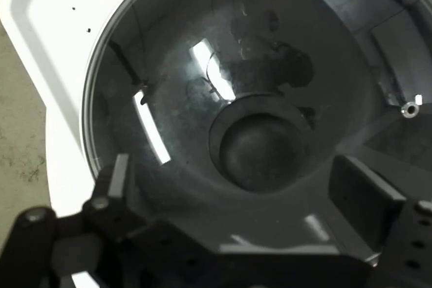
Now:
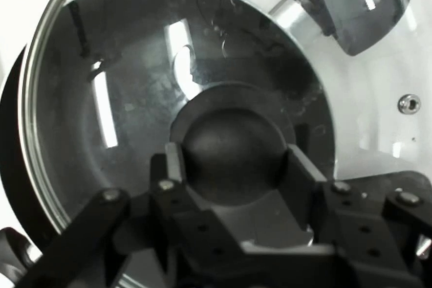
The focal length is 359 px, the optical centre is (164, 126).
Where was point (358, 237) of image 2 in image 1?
on the gripper
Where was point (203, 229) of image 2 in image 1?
on the gripper
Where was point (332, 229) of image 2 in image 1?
on the gripper
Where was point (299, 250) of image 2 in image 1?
on the gripper
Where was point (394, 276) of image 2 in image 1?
on the gripper
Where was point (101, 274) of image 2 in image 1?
on the gripper
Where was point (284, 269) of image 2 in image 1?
on the gripper
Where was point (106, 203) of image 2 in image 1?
on the gripper
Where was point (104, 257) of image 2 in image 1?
on the gripper
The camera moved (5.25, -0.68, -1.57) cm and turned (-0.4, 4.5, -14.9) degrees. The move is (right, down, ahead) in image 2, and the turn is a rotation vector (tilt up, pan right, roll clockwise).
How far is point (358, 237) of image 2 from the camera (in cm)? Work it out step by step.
In image 1: it moves with the camera, so can't triangulate
Depth by eye ~ 9.4 cm
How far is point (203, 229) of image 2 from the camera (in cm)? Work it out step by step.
In image 1: it moves with the camera, so can't triangulate
Depth by eye ~ 9.6 cm
